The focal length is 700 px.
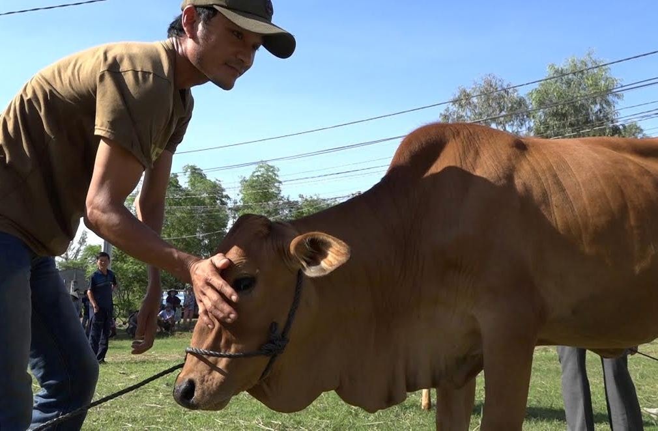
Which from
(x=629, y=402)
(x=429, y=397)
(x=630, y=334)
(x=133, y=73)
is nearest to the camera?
(x=133, y=73)

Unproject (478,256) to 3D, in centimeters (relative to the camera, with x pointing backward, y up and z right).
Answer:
(-346, -20, 74)

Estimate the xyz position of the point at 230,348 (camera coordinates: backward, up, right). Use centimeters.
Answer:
(-321, -61, -45)

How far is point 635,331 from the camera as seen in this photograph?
3.83m

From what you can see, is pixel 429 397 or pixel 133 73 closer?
pixel 133 73

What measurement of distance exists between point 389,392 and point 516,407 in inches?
26.0

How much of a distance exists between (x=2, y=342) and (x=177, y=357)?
1157cm

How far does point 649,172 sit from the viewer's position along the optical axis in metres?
4.11

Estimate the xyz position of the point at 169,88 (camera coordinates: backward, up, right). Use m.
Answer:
(-2.68, 0.48, -0.61)

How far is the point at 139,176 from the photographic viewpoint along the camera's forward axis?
103 inches

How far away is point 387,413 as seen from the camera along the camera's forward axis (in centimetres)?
657

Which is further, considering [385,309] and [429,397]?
[429,397]

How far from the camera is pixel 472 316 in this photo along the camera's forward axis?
11.4ft

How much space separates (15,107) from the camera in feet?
9.10

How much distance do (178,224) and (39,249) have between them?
46338 millimetres

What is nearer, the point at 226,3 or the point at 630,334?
the point at 226,3

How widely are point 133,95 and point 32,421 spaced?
151cm

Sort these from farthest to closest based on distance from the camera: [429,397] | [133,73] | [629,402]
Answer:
[429,397] > [629,402] > [133,73]

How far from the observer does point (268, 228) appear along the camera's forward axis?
3.42m

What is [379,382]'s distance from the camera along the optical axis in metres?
3.62

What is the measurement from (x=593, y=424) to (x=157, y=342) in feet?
52.5

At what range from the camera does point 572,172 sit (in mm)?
3883

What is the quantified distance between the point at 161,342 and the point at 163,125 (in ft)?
59.6
